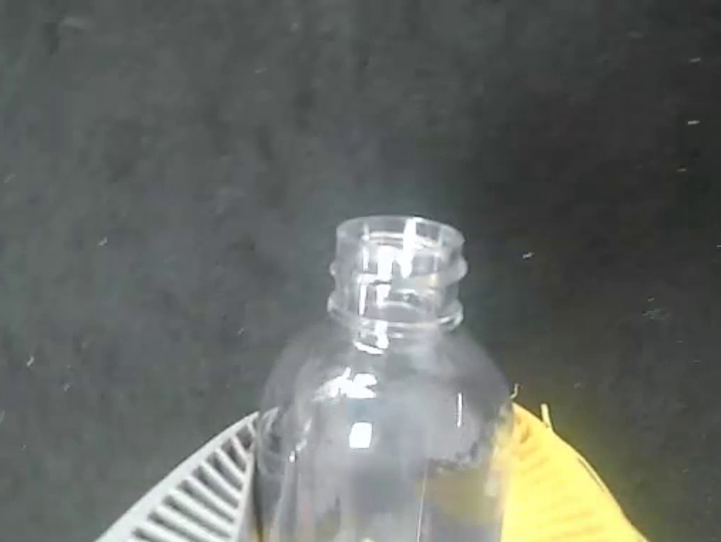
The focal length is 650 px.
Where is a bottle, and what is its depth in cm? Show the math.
Pixel: (384, 431)
Edges: (257, 450), (503, 450)
Size in pixels = 503 - 257 = 246 px
Real size ≈ 4.1 cm
Distance from the camera = focal length · real size / size in pixels = 650 · 4.1 / 246 = 10.8 cm
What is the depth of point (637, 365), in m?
0.168
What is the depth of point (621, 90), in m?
0.144
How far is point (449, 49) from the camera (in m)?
0.144
